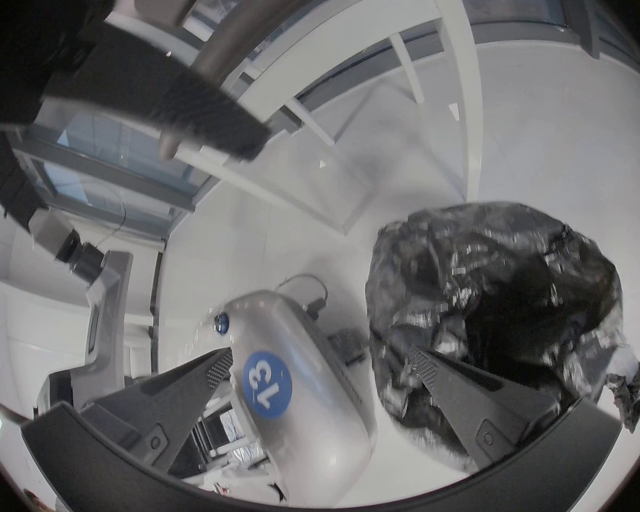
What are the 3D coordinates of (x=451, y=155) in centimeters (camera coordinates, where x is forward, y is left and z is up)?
(35.4, -31.3, 24.0)

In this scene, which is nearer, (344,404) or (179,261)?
(344,404)

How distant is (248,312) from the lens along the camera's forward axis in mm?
290

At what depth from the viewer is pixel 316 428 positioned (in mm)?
175

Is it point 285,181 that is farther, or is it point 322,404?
point 285,181

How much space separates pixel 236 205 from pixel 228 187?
0.889 feet

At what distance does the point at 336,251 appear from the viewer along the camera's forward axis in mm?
507

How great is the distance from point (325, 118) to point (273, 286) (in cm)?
70.5

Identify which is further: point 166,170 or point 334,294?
point 166,170

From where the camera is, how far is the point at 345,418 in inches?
6.99

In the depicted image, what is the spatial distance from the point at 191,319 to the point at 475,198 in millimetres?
1516

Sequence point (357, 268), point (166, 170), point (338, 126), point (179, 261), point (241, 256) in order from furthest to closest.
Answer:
point (179, 261) > point (166, 170) > point (241, 256) > point (338, 126) > point (357, 268)

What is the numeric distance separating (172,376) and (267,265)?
0.653 m

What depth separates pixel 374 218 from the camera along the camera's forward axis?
0.456 meters

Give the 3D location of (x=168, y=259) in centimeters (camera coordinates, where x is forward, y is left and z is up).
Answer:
(195.8, 193.1, -4.2)

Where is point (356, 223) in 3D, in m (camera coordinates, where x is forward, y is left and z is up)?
(0.486, -0.096, 0.086)

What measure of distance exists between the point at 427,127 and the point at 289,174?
1.715ft

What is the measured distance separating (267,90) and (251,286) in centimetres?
67.4

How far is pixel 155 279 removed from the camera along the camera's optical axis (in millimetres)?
2165

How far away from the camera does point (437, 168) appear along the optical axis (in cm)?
37.2

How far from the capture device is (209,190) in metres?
1.398

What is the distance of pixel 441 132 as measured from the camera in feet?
1.238

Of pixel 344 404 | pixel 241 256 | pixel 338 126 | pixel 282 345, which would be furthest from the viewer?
pixel 241 256
